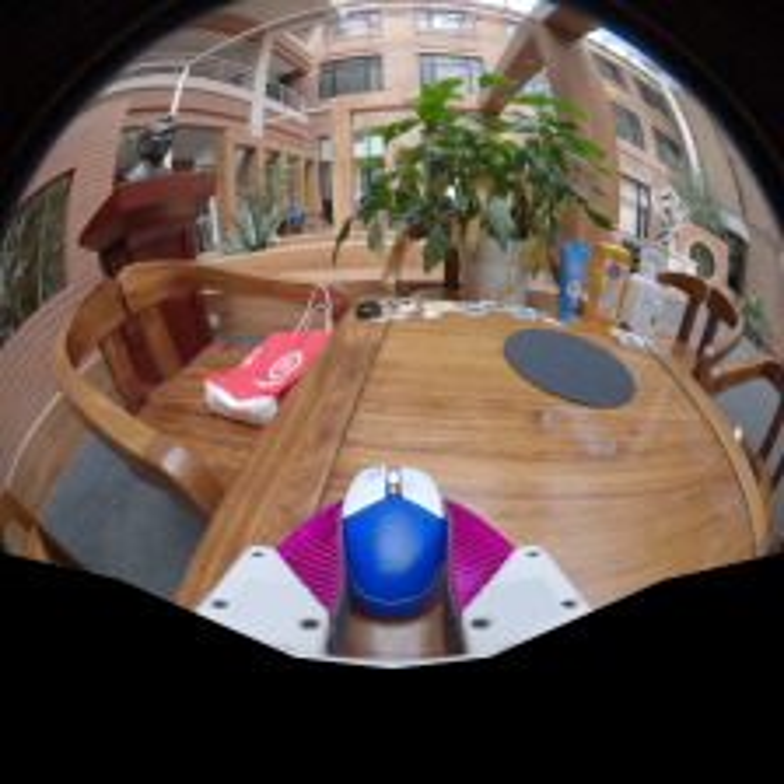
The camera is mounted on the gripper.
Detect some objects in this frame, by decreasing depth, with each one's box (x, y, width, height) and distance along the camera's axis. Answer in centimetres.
wooden chair: [52, 262, 263, 256]; 73.0 cm
red tote bag: [206, 287, 126, 137]; 53.2 cm
small black object: [357, 301, 25, 17]; 50.6 cm
orange bottle: [584, 231, 46, 101]; 47.0 cm
blue tube: [556, 242, 32, 80]; 45.5 cm
round black mat: [504, 329, 133, 81]; 37.5 cm

